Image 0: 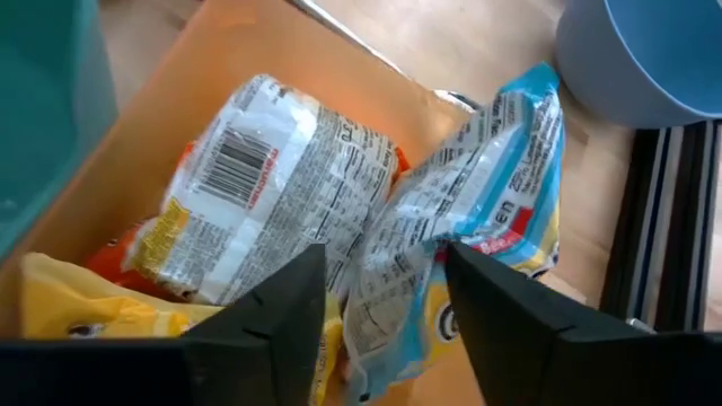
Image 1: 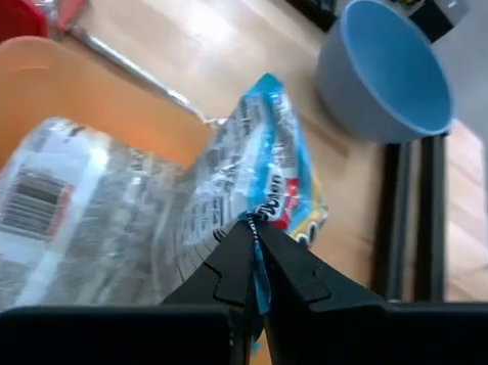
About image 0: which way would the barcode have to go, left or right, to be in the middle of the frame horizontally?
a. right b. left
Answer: a. right
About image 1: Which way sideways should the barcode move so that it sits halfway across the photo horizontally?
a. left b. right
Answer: b. right
